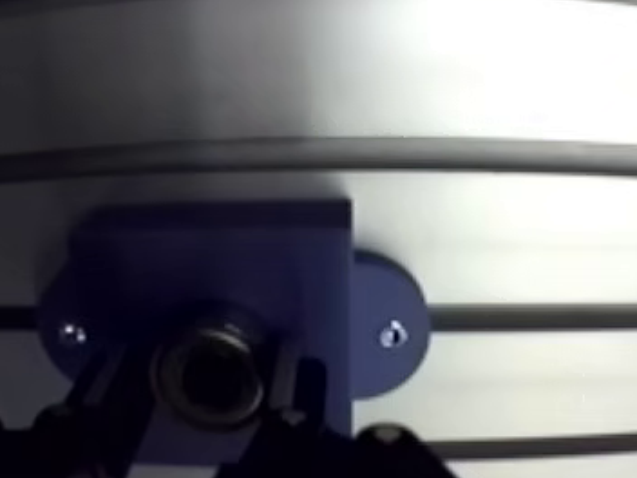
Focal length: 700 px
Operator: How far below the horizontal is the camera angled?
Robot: approximately 69 deg
